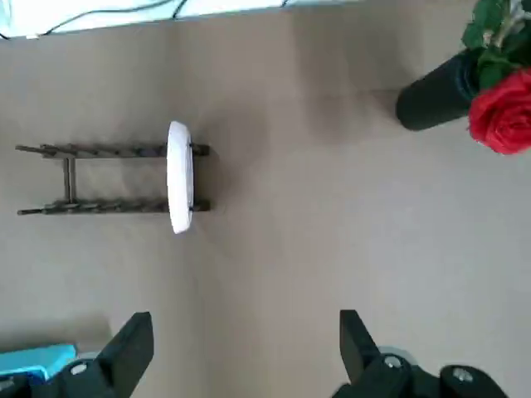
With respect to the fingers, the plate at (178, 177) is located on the left.
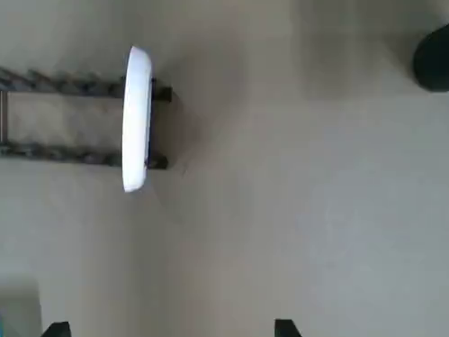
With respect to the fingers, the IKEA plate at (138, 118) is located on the left.
